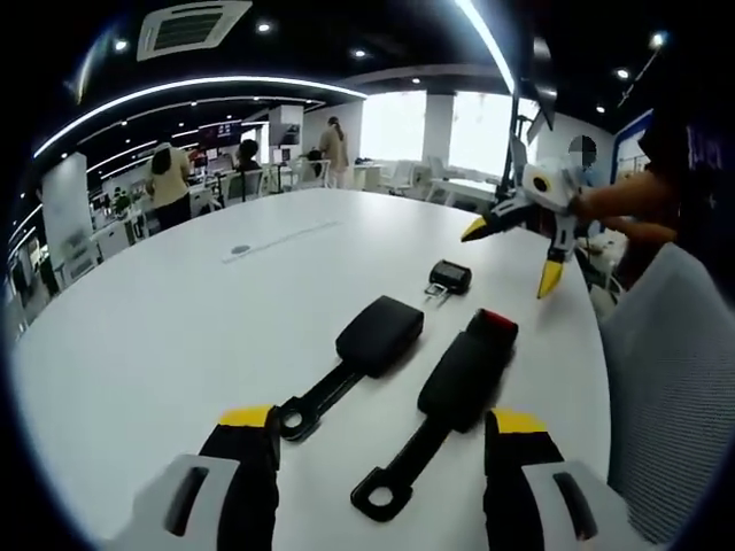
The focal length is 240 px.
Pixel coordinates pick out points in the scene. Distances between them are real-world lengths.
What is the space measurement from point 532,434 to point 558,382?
0.163 m

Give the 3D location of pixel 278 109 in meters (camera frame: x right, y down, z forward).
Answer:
(-2.208, -4.116, 3.984)

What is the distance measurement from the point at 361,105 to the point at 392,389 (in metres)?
5.709

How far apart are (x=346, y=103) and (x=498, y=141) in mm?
3457

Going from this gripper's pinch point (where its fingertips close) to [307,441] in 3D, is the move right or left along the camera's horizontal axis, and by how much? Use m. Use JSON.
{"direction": "left", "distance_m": 0.051}

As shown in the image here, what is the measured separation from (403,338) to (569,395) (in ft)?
0.580

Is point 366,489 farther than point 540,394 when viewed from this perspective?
No

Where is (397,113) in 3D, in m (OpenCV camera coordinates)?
(0.413, -3.516, 3.801)

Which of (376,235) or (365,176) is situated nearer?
(376,235)

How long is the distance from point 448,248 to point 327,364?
329mm

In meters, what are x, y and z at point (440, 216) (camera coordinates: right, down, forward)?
(0.178, -0.214, 0.643)

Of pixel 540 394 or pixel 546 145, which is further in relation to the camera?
pixel 546 145

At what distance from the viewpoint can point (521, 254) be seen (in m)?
0.450

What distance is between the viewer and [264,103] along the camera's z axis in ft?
12.840

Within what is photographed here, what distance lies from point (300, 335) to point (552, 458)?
22.2 cm

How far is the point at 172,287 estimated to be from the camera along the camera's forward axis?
0.930 feet

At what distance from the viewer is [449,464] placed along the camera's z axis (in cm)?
12.8

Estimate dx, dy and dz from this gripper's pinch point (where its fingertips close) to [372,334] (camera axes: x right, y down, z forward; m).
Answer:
(-0.007, -0.024, 0.081)

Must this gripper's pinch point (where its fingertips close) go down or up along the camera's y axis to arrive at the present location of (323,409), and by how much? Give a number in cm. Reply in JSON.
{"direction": "down", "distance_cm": 2.7}

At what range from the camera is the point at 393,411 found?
6.48 inches

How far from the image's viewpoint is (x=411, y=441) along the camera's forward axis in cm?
13.9

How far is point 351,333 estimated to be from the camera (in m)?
0.199

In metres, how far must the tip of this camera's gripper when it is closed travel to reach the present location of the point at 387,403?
0.061

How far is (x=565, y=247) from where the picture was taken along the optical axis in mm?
239

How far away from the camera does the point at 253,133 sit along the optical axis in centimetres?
462.5

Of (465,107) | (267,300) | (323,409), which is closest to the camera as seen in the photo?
(323,409)

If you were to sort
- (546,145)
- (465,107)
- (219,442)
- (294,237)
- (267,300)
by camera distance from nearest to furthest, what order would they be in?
(219,442)
(267,300)
(294,237)
(546,145)
(465,107)
